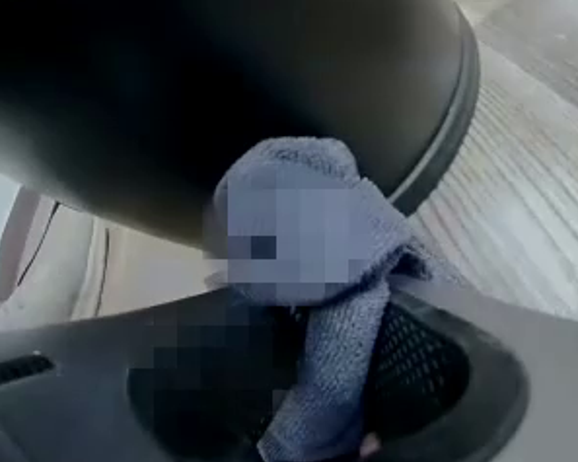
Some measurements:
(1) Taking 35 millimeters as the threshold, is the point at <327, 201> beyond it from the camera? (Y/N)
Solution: Y
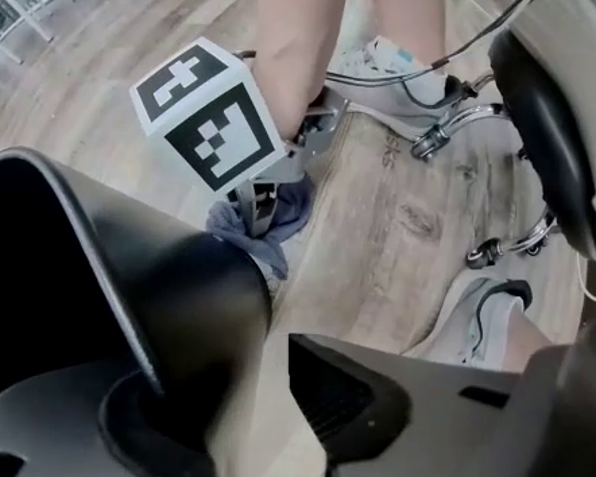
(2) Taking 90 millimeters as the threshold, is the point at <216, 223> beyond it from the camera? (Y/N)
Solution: Y
